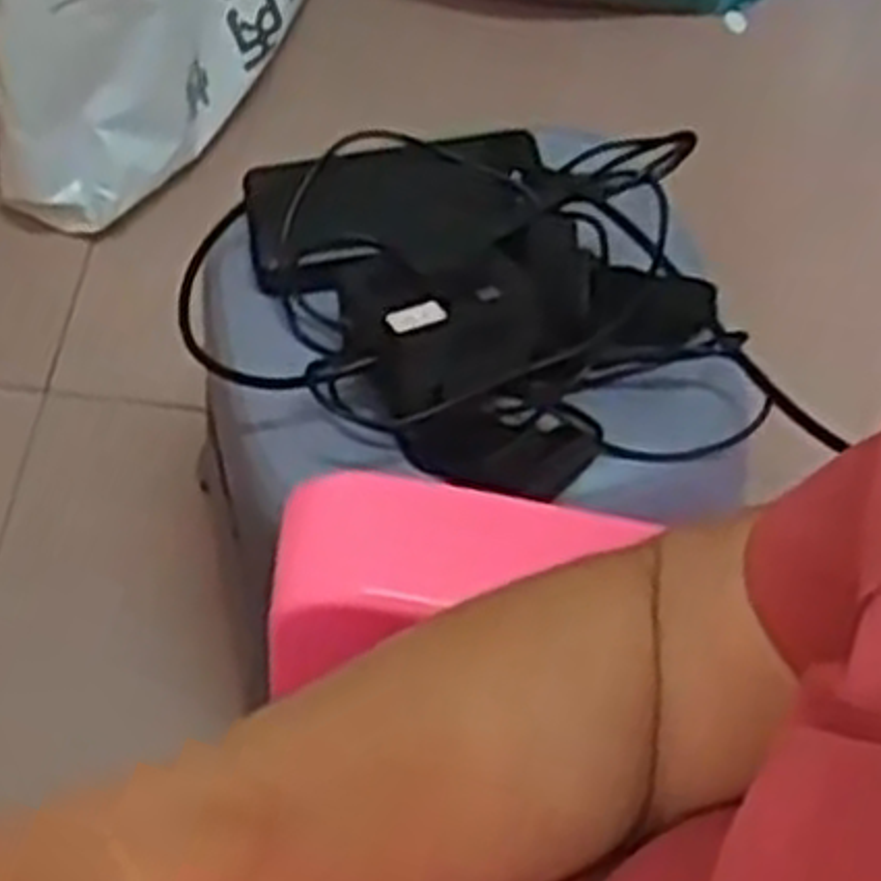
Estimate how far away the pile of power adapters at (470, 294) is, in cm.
74.0
